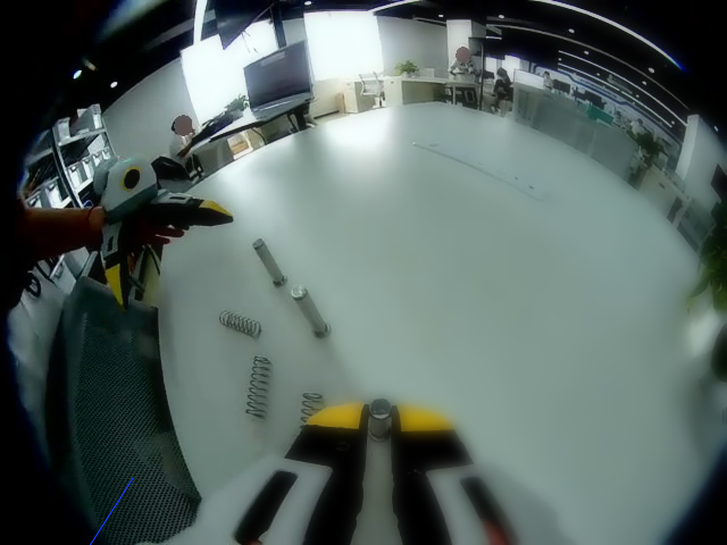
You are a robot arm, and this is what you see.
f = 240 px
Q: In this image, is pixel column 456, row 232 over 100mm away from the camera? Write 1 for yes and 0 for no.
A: 1
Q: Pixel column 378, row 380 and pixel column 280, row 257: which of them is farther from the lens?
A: pixel column 280, row 257
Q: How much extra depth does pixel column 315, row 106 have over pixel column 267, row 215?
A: 2970mm
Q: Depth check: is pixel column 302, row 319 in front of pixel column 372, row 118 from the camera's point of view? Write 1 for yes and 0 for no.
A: 1
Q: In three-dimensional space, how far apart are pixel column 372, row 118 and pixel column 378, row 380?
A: 802mm
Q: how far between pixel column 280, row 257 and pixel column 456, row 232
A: 213mm
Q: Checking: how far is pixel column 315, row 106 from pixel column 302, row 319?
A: 4670mm
